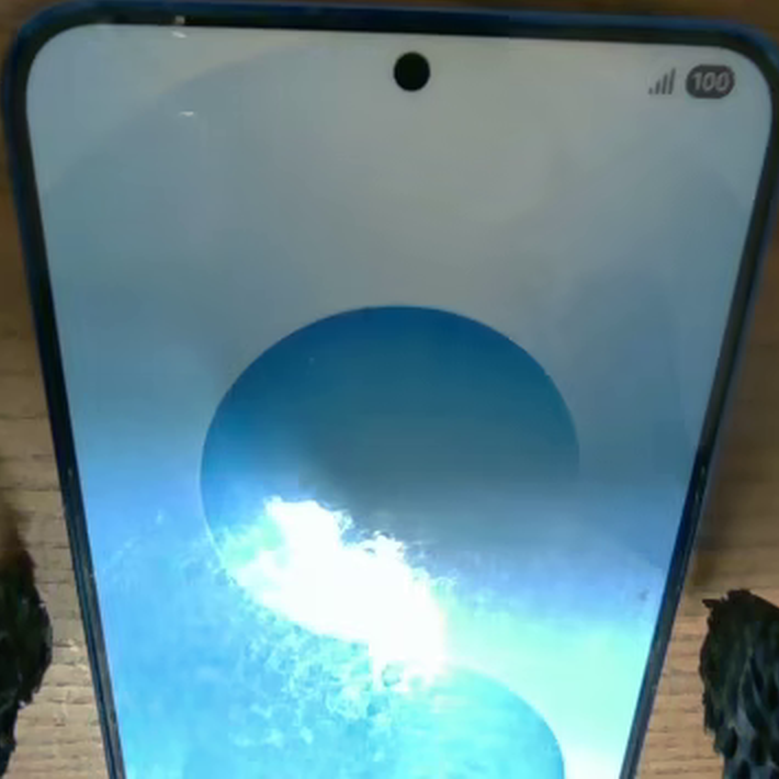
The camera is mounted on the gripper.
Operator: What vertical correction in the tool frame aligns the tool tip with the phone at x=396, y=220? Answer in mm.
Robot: Around 54mm up, I think.
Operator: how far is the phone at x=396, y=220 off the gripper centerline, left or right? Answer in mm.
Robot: Roughly 3mm to the right.
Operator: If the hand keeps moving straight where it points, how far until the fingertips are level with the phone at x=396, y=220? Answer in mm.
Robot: Something like 6mm.
